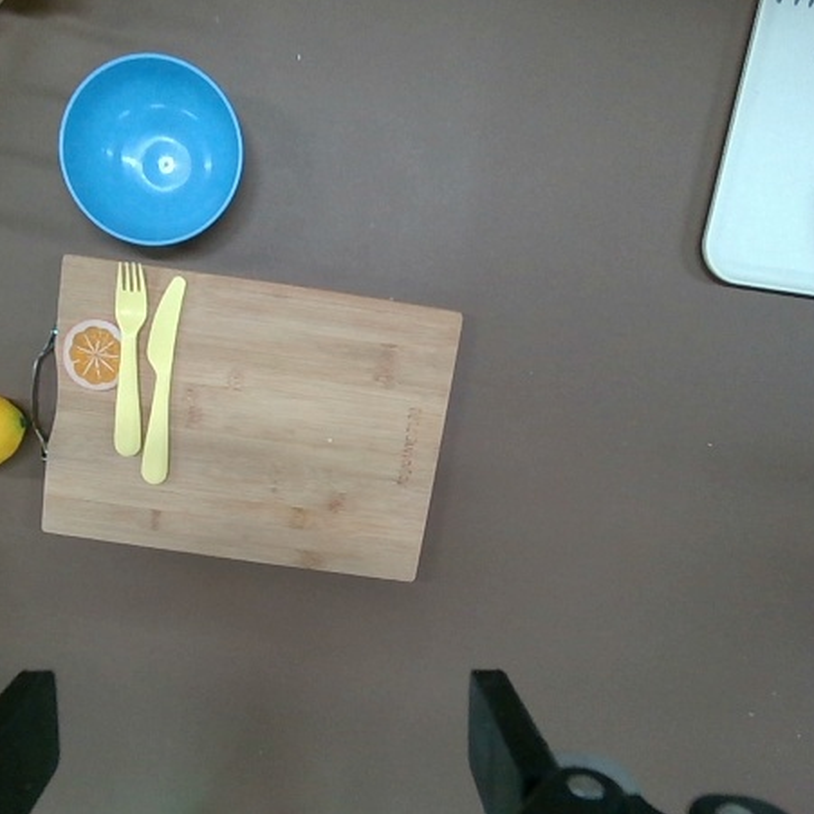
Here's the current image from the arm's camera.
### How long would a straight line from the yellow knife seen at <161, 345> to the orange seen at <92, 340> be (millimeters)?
It's about 56 millimeters.

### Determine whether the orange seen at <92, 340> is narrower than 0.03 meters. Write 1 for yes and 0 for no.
0

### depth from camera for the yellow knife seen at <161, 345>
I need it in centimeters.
The camera is 57.5 centimeters from the yellow knife seen at <161, 345>.

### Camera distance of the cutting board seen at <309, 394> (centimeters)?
It's 58.7 centimeters away.

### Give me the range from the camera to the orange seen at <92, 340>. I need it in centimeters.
Looks like 57.3 centimeters.

